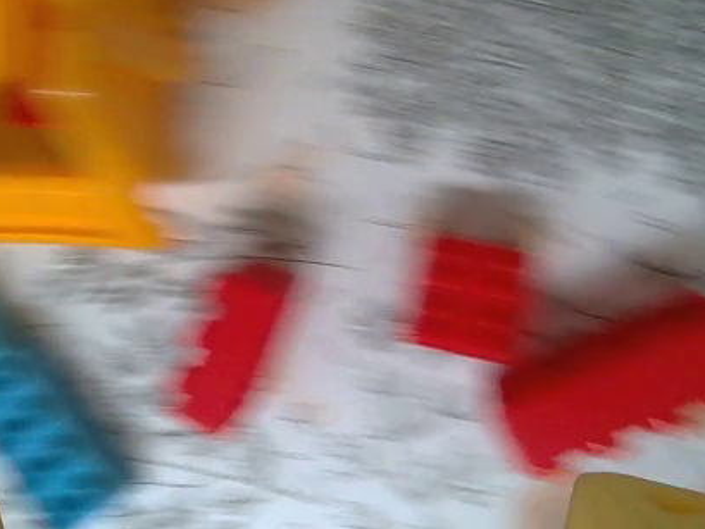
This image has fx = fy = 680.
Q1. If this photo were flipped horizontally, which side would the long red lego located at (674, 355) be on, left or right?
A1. Left

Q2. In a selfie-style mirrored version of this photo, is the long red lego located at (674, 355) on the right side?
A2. No

